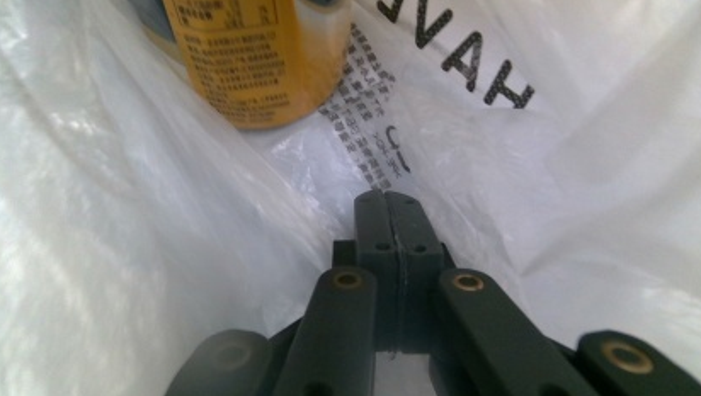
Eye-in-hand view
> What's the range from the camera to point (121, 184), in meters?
Around 0.101 m
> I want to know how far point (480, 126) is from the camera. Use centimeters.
Around 13.2 cm
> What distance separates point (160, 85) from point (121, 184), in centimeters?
Around 2.9 cm
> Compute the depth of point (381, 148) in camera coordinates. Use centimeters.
Around 11.9 cm
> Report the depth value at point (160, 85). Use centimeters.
Around 9.9 cm
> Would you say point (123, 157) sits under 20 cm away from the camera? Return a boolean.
True
